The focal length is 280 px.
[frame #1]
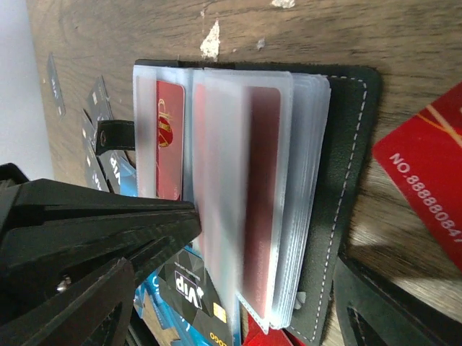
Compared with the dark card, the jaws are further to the right in the image.
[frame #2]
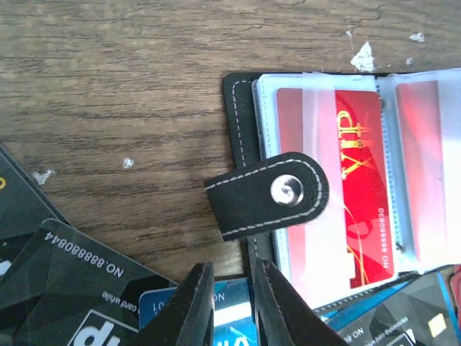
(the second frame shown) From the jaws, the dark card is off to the left as seen in the photo.
